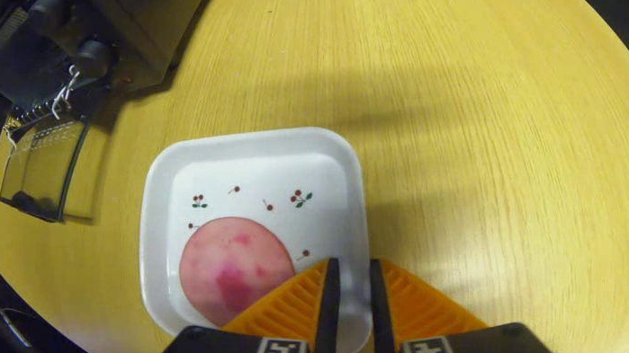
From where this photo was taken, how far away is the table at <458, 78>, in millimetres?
~188mm
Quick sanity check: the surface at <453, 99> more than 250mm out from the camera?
No
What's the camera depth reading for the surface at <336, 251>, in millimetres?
~166mm
